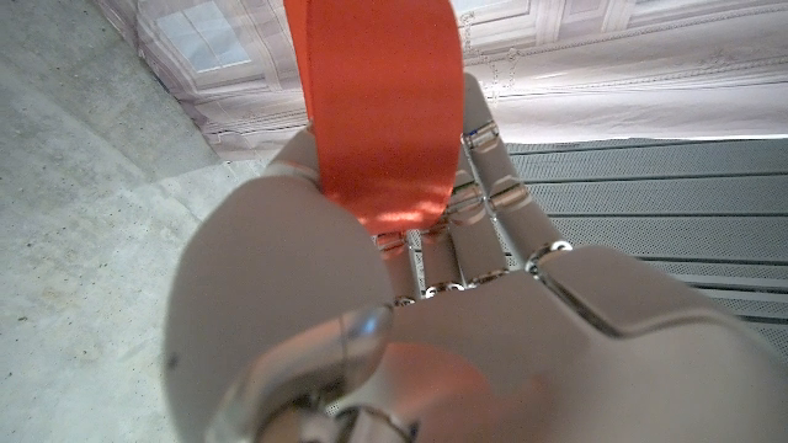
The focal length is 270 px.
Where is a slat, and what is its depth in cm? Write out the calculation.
Pixel: (622, 203)
Edge pixels: (658, 179), (658, 214)
Size in the image = 214 - 179 = 35 px
Real size: about 14.7 cm
Depth = focal length * real size / size in the image = 270 * 14.7 / 35 = 113.4 cm
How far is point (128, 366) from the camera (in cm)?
69.4
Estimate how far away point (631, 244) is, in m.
1.16
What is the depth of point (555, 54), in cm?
46.6
